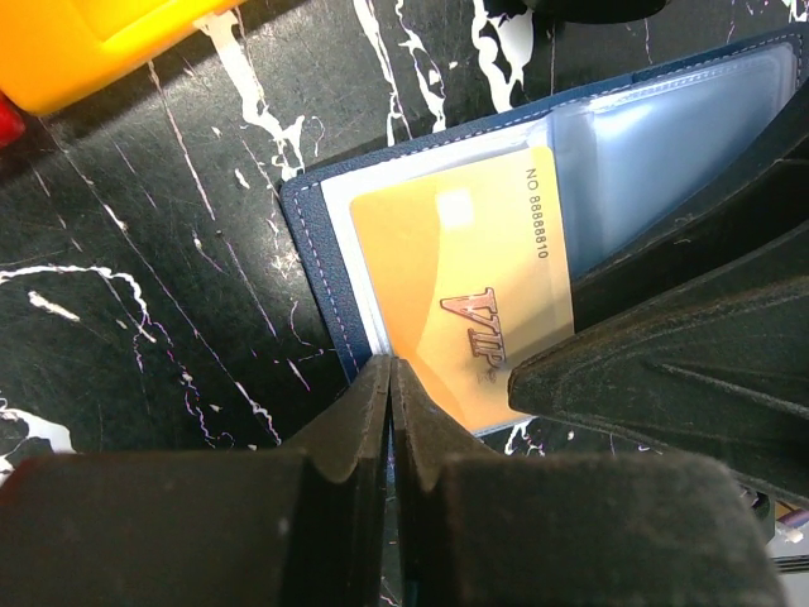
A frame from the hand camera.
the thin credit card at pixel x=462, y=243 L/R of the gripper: Right.
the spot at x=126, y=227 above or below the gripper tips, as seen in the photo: Above.
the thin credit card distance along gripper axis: 1.7 cm.
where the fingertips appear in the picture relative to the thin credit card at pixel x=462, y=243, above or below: Below.
